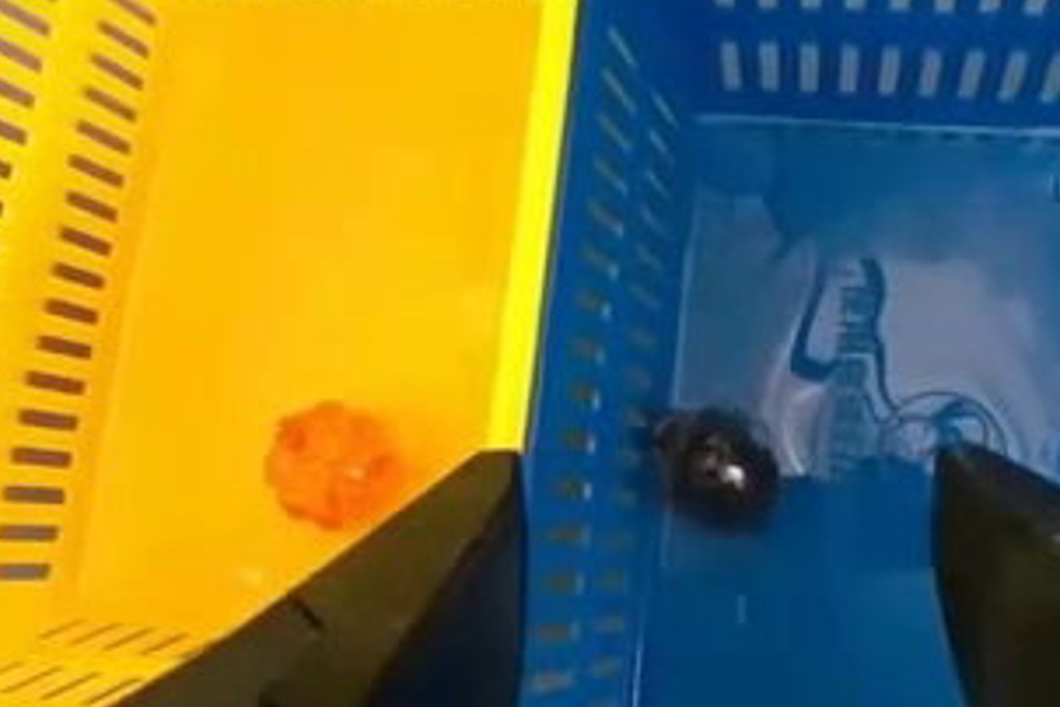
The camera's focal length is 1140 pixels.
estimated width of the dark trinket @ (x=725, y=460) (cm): 2
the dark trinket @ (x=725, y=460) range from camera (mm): 191
